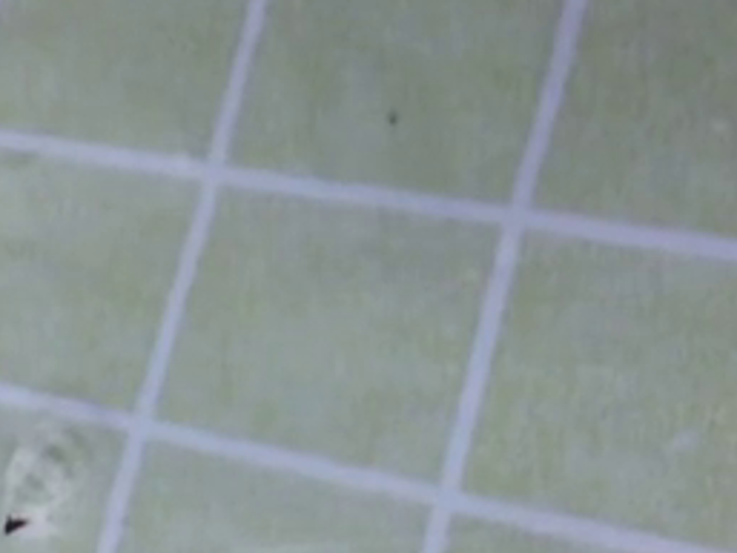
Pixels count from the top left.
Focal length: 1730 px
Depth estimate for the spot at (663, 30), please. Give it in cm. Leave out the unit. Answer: 24.5
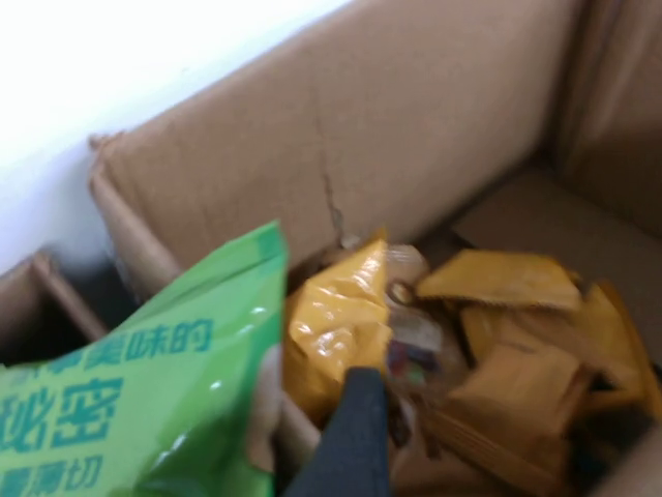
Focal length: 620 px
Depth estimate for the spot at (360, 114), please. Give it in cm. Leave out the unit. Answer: 26.1
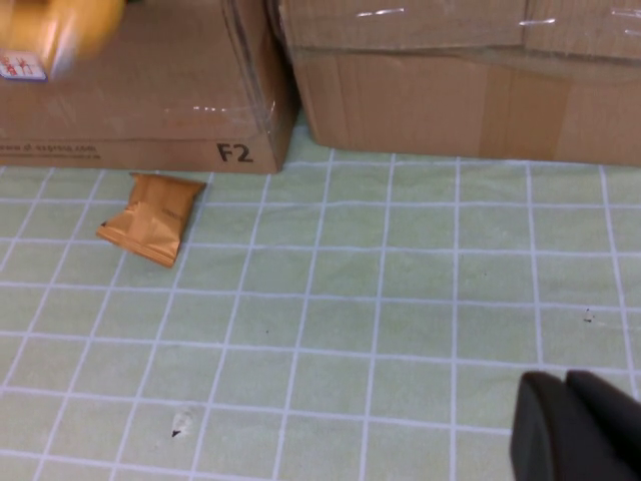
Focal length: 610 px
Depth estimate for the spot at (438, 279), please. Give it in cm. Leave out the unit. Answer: 39.4
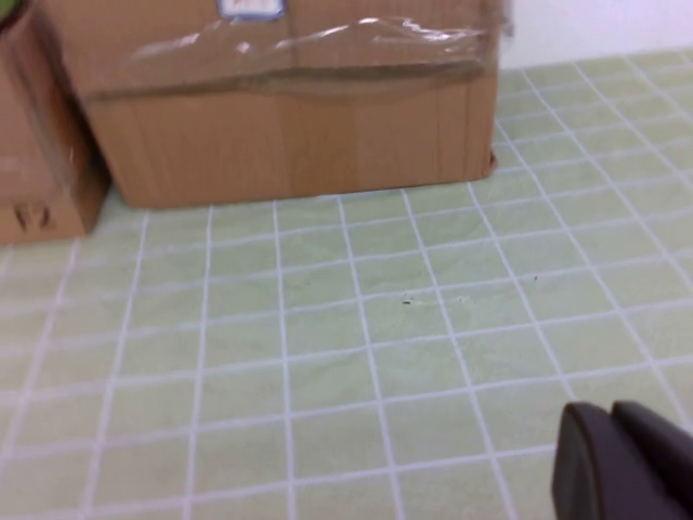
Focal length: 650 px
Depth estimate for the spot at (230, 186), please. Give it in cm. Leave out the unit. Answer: 48.5
